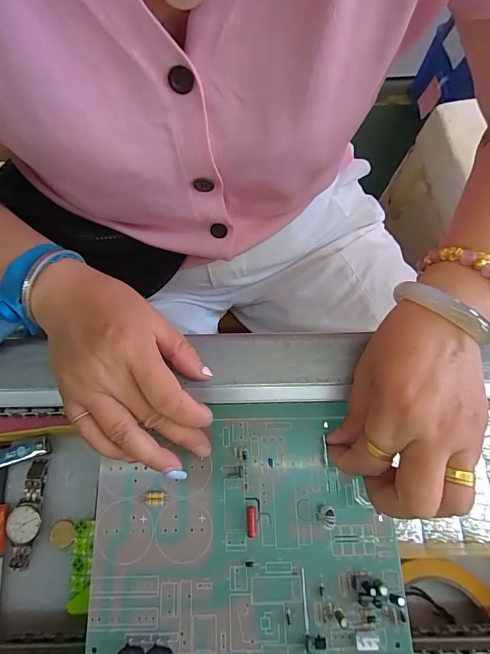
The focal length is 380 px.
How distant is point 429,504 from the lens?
0.19m

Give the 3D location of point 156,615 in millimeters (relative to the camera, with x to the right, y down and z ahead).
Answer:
(-53, 169, 226)

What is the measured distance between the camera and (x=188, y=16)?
19.9 centimetres

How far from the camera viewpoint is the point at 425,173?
0.69 m

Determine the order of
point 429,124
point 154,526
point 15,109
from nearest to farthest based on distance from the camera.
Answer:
point 15,109 → point 154,526 → point 429,124

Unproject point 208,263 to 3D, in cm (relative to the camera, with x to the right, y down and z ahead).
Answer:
(-3.8, -6.3, 37.6)

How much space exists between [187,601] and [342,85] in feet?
1.04

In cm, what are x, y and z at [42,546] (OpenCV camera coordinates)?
(-16.2, 17.4, 29.9)

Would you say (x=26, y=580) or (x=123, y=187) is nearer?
(x=123, y=187)

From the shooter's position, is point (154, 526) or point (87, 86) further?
point (154, 526)

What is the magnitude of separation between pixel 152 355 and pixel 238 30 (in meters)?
0.18

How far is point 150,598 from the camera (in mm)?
228

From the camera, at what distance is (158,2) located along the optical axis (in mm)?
193

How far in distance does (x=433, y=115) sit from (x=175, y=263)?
0.54 metres

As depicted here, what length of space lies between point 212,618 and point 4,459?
0.21 m

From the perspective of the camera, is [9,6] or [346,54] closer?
[9,6]

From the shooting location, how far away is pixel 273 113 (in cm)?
22.8

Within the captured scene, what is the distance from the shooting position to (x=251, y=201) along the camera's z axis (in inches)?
12.67

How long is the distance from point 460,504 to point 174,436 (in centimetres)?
15.7

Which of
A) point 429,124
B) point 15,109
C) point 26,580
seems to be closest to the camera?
point 15,109

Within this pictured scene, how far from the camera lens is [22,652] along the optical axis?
22.4cm

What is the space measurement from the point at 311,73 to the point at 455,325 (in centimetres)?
16.1

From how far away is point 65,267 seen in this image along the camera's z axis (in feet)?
0.83
